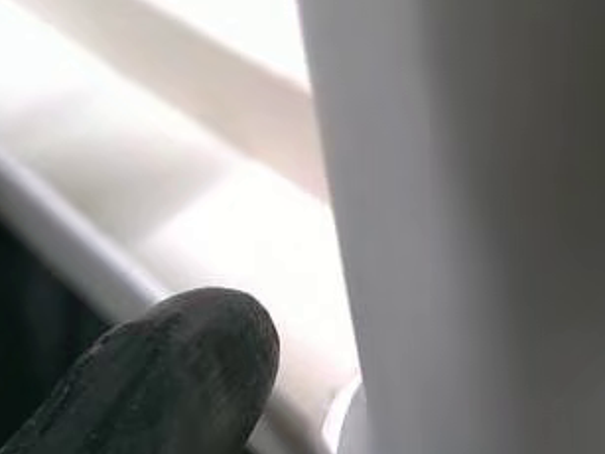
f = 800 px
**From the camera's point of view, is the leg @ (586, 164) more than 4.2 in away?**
no

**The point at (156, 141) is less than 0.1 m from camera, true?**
no

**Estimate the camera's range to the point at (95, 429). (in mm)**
67 mm

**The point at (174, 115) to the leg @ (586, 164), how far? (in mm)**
205 mm

